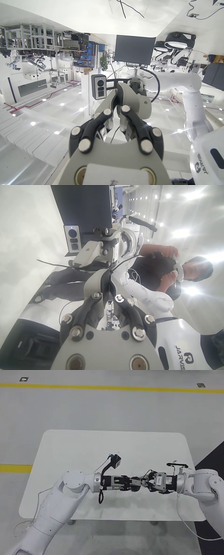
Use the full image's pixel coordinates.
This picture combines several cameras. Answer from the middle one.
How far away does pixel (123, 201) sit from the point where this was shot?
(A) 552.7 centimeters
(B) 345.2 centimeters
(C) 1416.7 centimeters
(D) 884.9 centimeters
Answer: (A) 552.7 centimeters
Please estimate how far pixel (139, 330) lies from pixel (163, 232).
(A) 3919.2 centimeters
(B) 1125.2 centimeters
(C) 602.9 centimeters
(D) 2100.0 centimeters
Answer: (C) 602.9 centimeters
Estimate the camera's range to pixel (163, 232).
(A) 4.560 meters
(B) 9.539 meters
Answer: (A) 4.560 meters
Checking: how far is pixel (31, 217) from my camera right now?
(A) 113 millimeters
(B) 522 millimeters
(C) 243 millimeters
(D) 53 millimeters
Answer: (C) 243 millimeters
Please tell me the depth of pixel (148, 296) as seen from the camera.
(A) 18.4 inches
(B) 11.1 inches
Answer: (A) 18.4 inches
